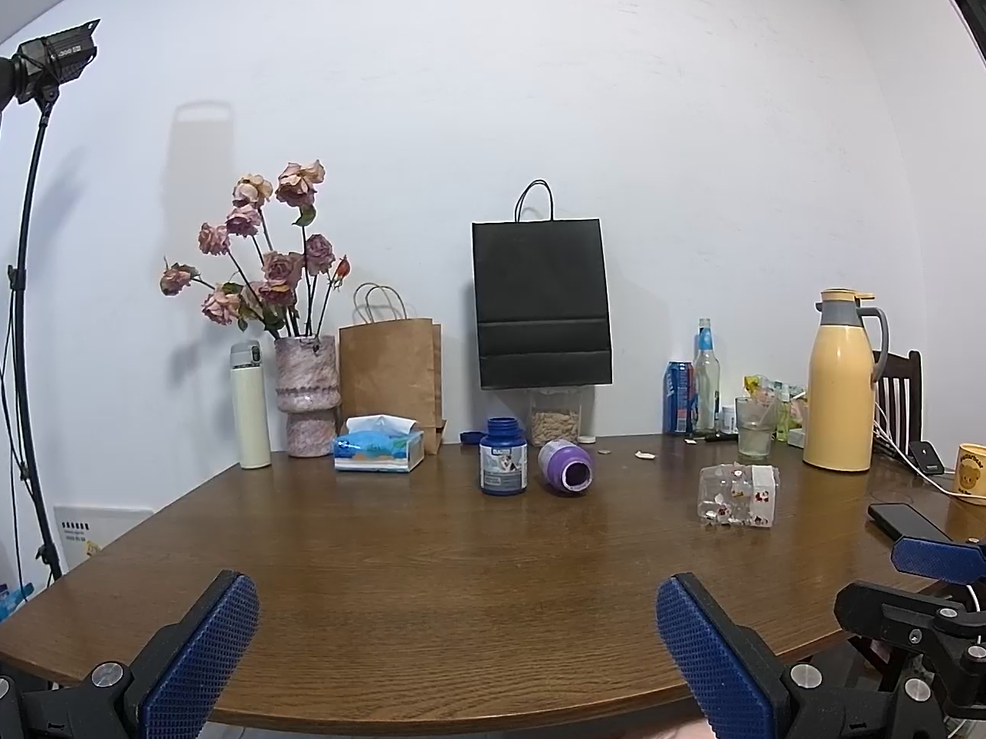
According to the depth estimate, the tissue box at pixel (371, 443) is 75 cm from the camera.
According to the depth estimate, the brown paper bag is 90 cm from the camera.
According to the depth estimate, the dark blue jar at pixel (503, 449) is 60 cm from the camera.
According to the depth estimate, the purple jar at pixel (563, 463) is 58 cm from the camera.
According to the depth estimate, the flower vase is 85 cm from the camera.
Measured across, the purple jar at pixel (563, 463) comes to 7 cm.
